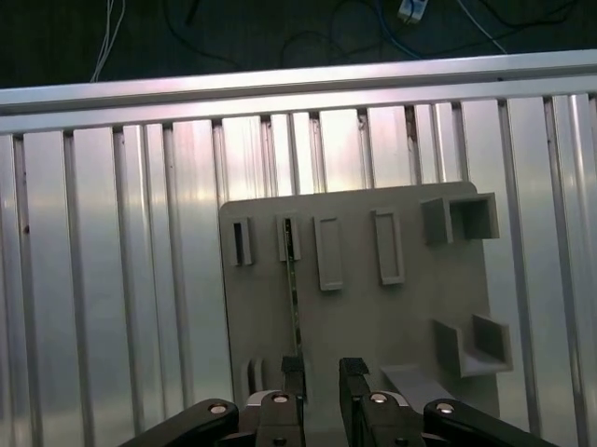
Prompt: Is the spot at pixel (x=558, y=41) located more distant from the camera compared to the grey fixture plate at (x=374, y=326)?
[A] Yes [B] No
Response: [A] Yes

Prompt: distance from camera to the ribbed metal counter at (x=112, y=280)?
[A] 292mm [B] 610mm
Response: [A] 292mm

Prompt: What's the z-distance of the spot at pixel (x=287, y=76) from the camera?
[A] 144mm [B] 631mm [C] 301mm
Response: [C] 301mm

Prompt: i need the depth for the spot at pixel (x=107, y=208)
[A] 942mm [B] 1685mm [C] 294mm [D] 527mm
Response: [C] 294mm

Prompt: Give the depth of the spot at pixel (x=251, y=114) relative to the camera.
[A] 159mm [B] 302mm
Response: [B] 302mm

